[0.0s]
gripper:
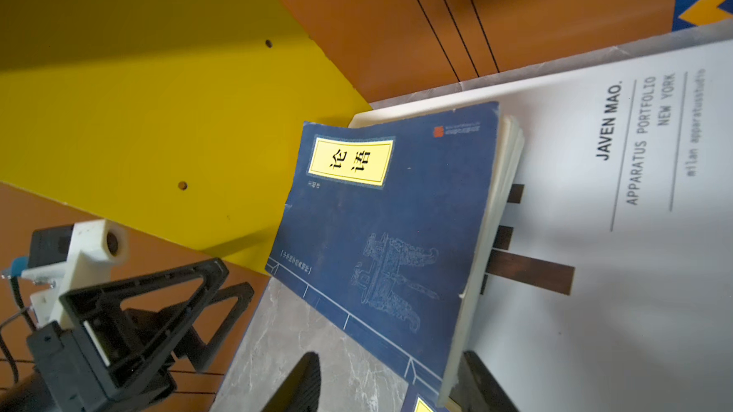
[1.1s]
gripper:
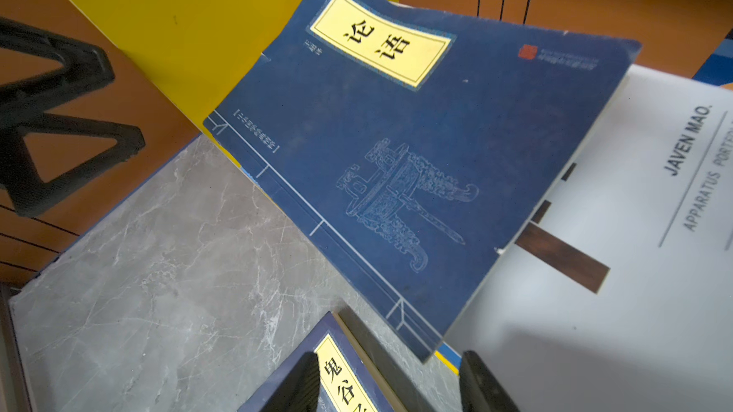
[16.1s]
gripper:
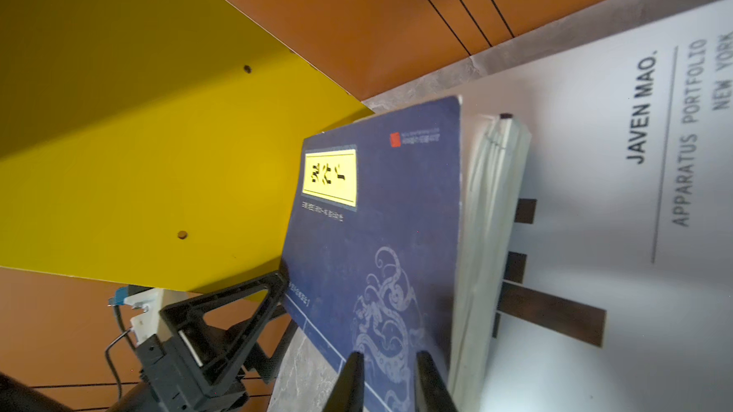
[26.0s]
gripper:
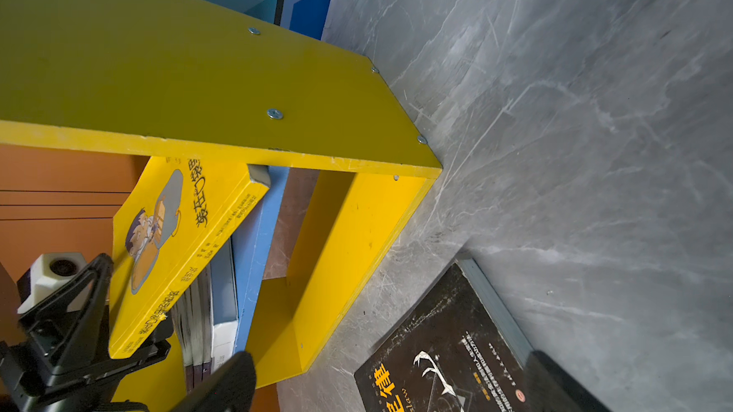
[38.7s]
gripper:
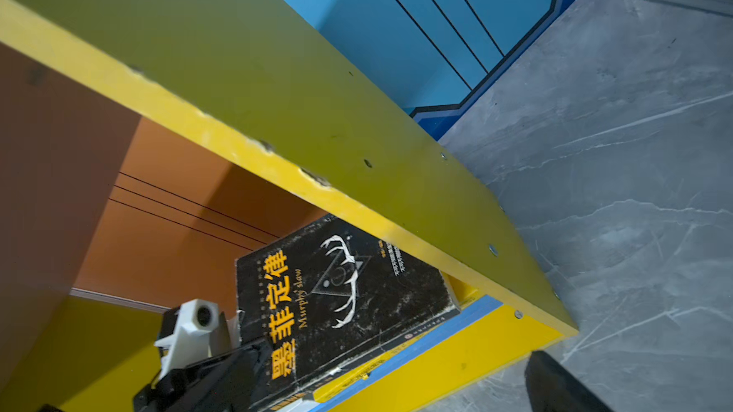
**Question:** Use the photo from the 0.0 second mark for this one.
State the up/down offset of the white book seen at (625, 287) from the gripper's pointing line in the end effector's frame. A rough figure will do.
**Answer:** Up 1 cm.

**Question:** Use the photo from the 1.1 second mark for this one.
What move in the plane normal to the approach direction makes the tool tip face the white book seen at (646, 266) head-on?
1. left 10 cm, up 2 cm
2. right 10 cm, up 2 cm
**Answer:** 2

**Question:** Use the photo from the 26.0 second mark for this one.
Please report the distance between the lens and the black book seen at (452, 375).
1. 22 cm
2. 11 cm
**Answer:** 1

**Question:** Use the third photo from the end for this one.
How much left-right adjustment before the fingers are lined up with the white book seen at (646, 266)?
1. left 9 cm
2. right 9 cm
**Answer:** 2

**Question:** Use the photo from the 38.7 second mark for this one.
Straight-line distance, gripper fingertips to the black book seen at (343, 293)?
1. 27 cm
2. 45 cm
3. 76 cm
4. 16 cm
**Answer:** 4

